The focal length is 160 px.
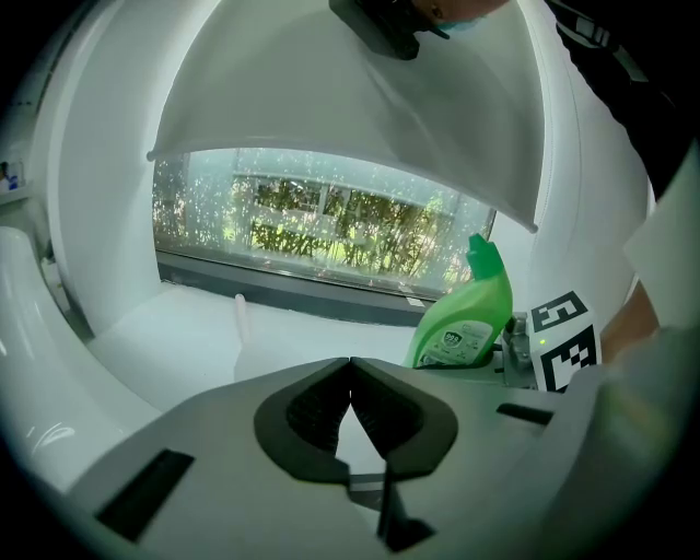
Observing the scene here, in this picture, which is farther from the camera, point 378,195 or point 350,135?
point 378,195

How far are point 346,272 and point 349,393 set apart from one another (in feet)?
1.214

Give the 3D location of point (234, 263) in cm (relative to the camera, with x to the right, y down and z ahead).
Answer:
(-30.6, -4.2, 38.4)

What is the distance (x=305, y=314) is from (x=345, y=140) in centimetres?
32.8

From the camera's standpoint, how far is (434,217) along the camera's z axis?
1.362ft

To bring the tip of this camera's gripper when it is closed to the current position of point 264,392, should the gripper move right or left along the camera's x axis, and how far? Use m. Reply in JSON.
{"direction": "left", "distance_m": 0.046}

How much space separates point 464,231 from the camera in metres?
0.426

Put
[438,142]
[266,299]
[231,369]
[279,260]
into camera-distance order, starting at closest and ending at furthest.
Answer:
1. [438,142]
2. [231,369]
3. [266,299]
4. [279,260]

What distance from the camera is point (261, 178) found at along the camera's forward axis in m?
0.360

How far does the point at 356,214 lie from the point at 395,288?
0.226 meters

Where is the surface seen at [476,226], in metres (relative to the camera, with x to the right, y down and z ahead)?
(0.381, -0.157, 0.417)

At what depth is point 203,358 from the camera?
20.8cm

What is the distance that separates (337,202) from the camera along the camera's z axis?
0.397m

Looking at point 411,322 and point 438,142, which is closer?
point 438,142

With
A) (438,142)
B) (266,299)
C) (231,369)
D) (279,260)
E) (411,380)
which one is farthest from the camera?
(279,260)

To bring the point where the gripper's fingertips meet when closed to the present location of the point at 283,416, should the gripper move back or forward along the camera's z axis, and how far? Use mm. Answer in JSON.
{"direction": "back", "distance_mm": 63}

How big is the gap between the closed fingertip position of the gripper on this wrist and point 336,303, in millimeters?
248

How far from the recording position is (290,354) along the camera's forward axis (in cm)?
26.6

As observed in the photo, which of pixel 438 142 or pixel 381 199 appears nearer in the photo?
pixel 438 142

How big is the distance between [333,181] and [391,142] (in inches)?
9.32

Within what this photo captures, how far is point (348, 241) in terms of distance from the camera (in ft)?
1.419

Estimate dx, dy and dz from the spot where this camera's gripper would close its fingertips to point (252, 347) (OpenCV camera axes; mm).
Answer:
(-184, 69, 148)

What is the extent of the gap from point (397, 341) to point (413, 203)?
34.9cm

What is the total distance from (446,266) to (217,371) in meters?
0.603

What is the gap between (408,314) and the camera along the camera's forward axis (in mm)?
373

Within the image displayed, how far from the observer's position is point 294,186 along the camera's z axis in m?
0.375

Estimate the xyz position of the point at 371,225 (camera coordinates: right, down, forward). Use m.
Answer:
(0.055, -0.140, 0.422)
